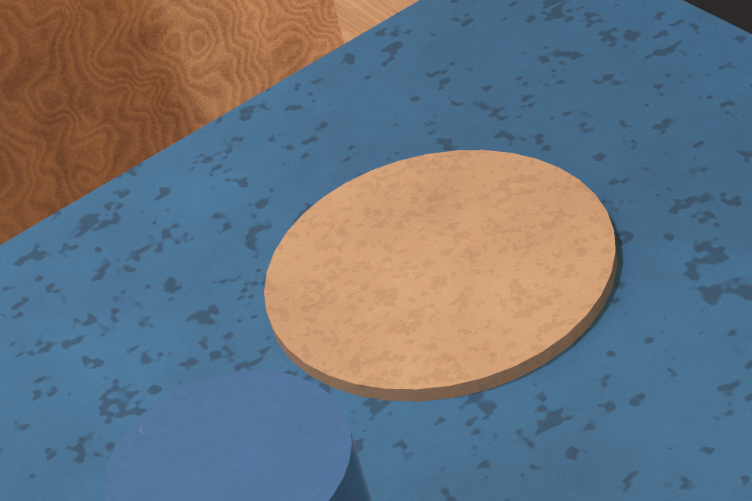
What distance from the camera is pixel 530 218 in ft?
1.539

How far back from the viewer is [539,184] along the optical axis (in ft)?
1.570

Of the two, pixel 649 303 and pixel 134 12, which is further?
pixel 134 12

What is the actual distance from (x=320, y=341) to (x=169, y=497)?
23.1 centimetres

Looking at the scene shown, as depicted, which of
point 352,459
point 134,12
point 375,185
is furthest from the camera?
point 134,12

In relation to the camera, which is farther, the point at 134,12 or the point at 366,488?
the point at 134,12

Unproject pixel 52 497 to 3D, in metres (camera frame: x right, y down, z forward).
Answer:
(-0.074, 0.057, 0.434)

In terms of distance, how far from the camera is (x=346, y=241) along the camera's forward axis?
47.6 cm

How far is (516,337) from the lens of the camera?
1.436 ft

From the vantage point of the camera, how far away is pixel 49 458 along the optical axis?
44.4 cm

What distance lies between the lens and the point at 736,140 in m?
0.483

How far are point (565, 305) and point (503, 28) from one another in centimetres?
12.5

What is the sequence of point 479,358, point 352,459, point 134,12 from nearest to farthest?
point 352,459, point 479,358, point 134,12

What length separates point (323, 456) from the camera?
0.219 m

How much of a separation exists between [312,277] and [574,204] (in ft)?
0.222

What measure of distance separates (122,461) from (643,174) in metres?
0.276

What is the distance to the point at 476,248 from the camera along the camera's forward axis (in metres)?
0.464

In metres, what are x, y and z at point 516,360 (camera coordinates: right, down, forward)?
(0.032, 0.025, 0.432)

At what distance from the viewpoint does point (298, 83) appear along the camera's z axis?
54.1cm

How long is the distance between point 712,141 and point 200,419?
282mm

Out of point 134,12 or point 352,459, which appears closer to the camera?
point 352,459

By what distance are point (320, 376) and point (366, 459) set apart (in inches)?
1.14

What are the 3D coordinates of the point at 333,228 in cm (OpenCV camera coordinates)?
(-1.1, -0.5, 48.1)
